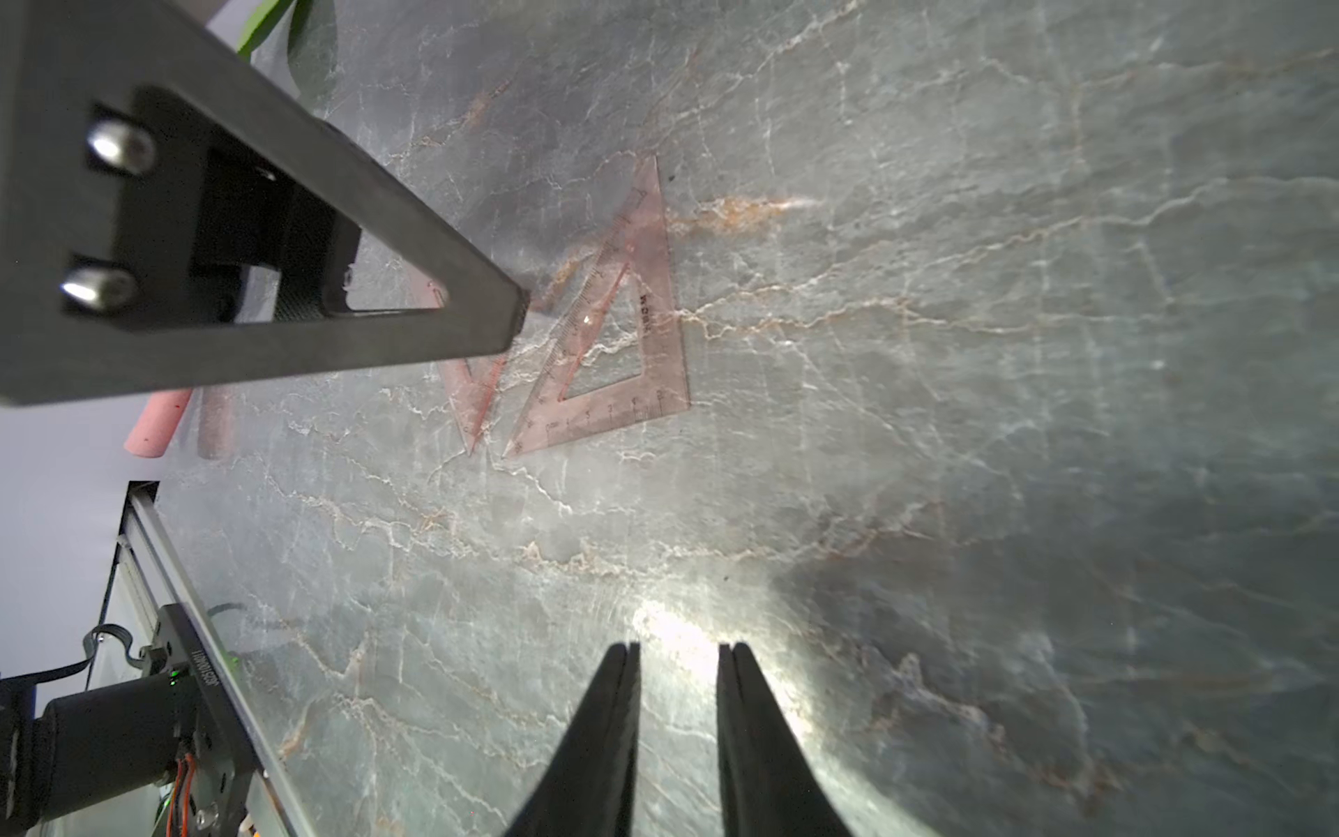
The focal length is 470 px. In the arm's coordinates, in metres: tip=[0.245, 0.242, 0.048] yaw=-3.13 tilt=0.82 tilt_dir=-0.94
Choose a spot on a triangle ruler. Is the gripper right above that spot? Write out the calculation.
Triangle ruler: pixel (555, 420)
Where the gripper would land: (750, 630)
Error right in the picture ≈ -0.074 m
Error up in the picture ≈ 0.059 m
Picture right, in the arm's axes = (cos(yaw), sin(yaw)) = (cos(-3.13), sin(-3.13)) = (-1.000, -0.012)
Picture up, in the arm's axes = (-sin(yaw), cos(yaw)) = (0.012, -1.000)
Move = error right · picture right + error up · picture up = -0.074 · (-1.000, -0.012) + 0.059 · (0.012, -1.000) = (0.075, -0.058) m
Target = tip + move = (0.245, 0.242) + (0.075, -0.058) = (0.320, 0.184) m
Distance to move = √(0.075² + (-0.058)²) = 0.095 m
Lined up (within 0.02 m)? 0.095 ≥ 0.02, so no
